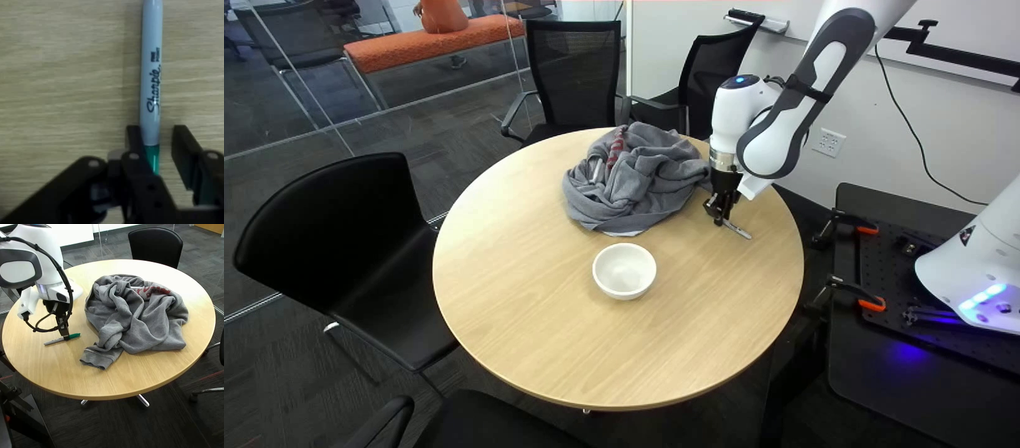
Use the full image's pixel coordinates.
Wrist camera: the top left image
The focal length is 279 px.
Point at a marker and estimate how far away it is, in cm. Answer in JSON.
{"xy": [151, 70], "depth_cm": 16.0}
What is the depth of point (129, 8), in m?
0.158
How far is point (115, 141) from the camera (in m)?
0.178
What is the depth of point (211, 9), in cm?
15.7
